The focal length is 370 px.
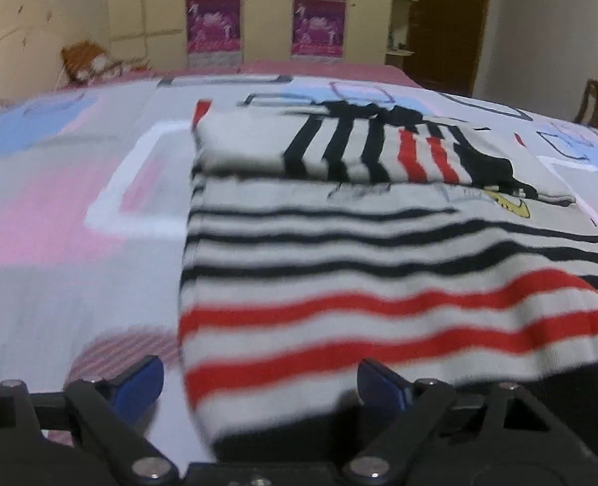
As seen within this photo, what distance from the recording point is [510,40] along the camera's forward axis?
2.73 meters

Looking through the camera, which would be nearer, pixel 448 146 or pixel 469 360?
pixel 469 360

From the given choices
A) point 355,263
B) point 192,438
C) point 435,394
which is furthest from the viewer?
point 355,263

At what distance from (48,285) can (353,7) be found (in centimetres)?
291.3

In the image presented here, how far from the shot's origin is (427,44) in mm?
3023

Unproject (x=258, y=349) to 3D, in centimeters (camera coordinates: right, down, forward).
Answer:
(-2.0, 5.3, 17.9)

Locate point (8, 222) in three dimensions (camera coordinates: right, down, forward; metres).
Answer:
(-0.256, -0.024, 0.254)

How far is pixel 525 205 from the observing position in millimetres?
355

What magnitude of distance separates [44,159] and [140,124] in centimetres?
13.8

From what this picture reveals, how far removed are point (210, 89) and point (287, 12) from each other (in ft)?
7.47

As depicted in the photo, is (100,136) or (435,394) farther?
(100,136)

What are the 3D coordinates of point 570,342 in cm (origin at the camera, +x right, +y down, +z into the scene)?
(18.0, 5.9, 18.6)

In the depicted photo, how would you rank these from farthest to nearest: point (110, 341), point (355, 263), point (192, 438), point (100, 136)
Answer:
point (100, 136) > point (355, 263) > point (110, 341) > point (192, 438)

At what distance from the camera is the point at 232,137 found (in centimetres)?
37.6

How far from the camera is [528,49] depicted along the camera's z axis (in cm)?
254.0

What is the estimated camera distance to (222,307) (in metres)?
0.20

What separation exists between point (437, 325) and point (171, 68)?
2844mm

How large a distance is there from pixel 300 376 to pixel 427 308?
92mm

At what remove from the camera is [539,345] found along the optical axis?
189 millimetres

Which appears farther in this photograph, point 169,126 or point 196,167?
point 169,126

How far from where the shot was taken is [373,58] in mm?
2667

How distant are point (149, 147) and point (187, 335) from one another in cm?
27.5

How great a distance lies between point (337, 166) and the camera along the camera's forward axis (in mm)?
344
